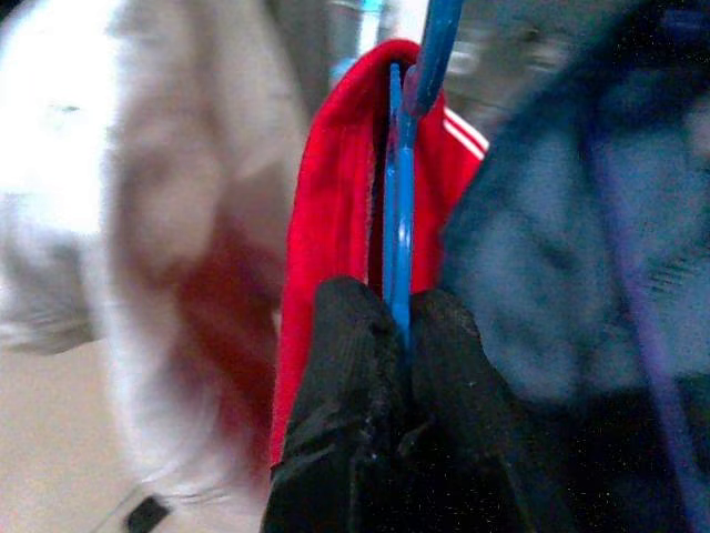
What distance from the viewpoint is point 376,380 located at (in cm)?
6.4

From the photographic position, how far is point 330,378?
6.5 cm

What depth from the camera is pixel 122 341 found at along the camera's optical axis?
0.180 m

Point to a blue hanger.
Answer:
(399, 188)

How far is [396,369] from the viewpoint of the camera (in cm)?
6.8

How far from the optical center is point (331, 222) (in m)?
0.131

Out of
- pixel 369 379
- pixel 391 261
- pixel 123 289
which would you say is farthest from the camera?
pixel 123 289

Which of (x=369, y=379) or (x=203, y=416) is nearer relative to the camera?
(x=369, y=379)

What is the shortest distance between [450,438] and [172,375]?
17.0 centimetres

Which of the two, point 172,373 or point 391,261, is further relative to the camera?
point 172,373

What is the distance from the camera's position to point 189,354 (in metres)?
0.214

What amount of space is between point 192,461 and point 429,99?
199 millimetres

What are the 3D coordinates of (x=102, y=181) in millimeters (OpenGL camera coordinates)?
(-97, 30, -172)

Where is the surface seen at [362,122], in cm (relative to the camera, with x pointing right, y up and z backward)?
(0.2, 4.0, -13.0)

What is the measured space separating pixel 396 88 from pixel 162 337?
0.481 ft

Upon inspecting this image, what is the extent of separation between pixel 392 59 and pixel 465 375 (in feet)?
0.317

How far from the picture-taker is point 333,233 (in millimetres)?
131

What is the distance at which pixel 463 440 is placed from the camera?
2.41 inches
